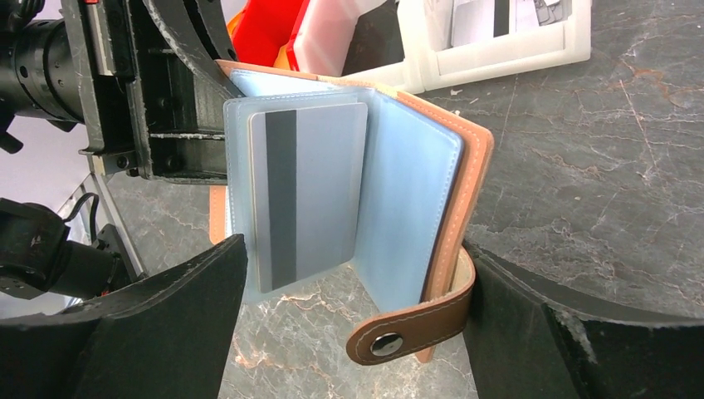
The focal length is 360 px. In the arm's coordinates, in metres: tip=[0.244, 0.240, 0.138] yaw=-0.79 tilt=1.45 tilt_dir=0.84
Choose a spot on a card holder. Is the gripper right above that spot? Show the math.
Card holder: pixel (416, 184)
Going straight down, the gripper lands at: (363, 254)
Offset right in the image ≈ 0.037 m
Offset up in the image ≈ 0.007 m
Image right, in the arm's axes = (cos(yaw), sin(yaw)) = (cos(-0.79), sin(-0.79)) = (0.704, -0.710)
Image up, in the arm's axes = (-sin(yaw), cos(yaw)) = (0.710, 0.704)
Move = offset right × image right + offset up × image up = 0.037 × (0.704, -0.710) + 0.007 × (0.710, 0.704) = (0.031, -0.021) m
Goal = tip + move = (0.244, 0.240) + (0.031, -0.021) = (0.275, 0.219) m
Distance to move = √(0.031² + (-0.021)²) = 0.037 m
Lined up (within 0.02 m)? 0.037 ≥ 0.02, so no
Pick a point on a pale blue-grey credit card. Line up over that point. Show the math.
Pale blue-grey credit card: pixel (311, 184)
Going straight down, the gripper lands at: (363, 254)
Offset right in the image ≈ -0.005 m
Offset up in the image ≈ 0.019 m
Image right, in the arm's axes = (cos(yaw), sin(yaw)) = (cos(-0.79), sin(-0.79)) = (0.704, -0.710)
Image up, in the arm's axes = (-sin(yaw), cos(yaw)) = (0.710, 0.704)
Move = offset right × image right + offset up × image up = -0.005 × (0.704, -0.710) + 0.019 × (0.710, 0.704) = (0.010, 0.017) m
Goal = tip + move = (0.244, 0.240) + (0.010, 0.017) = (0.254, 0.257) m
Distance to move = √(0.010² + 0.017²) = 0.01972 m
Lined up already (within 0.02 m)? 0.01972 < 0.02, so yes
